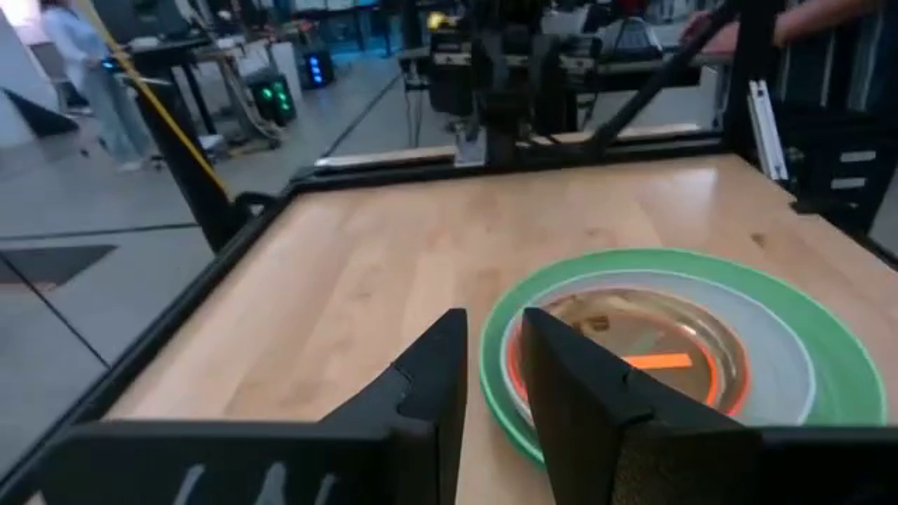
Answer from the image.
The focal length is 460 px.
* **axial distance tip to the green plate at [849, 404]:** 13 centimeters
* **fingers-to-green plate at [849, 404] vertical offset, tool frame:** down: 12 centimeters
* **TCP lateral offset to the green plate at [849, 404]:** right: 23 centimeters
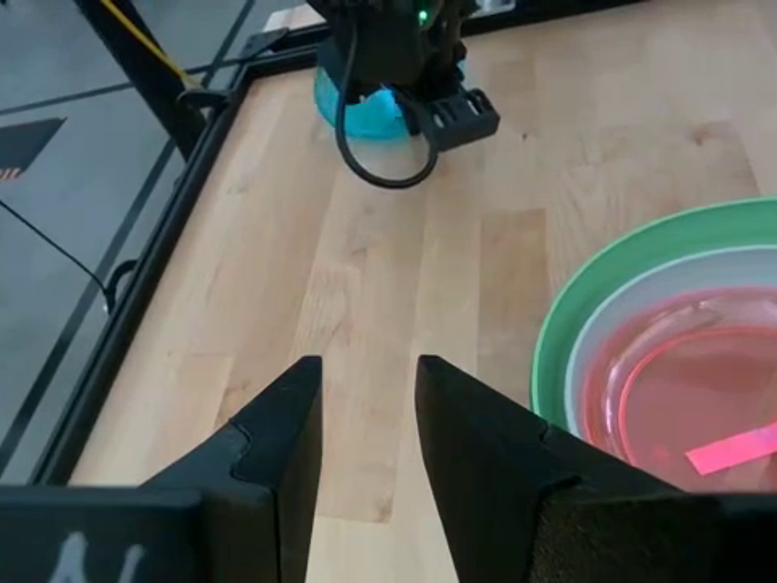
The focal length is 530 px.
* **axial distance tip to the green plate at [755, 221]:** 21 centimeters
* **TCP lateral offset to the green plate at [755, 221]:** right: 25 centimeters
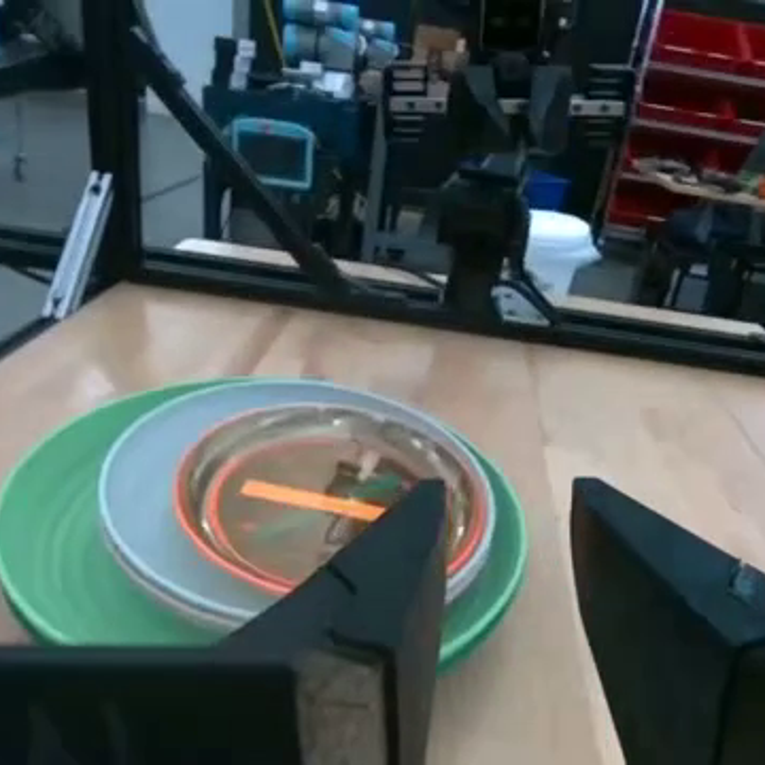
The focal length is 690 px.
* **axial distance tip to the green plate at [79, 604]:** 12 centimeters
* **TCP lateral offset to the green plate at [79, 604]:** left: 15 centimeters
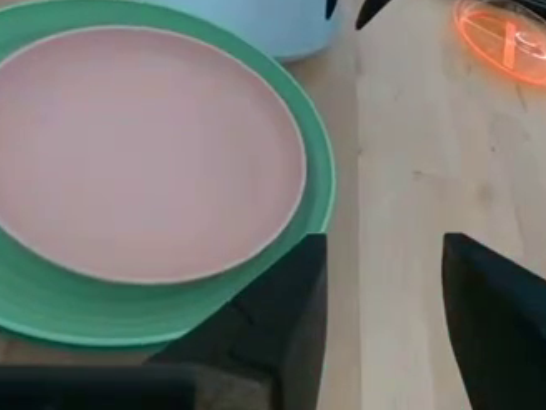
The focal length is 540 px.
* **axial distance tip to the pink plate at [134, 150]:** 21 centimeters
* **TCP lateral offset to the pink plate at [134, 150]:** left: 13 centimeters
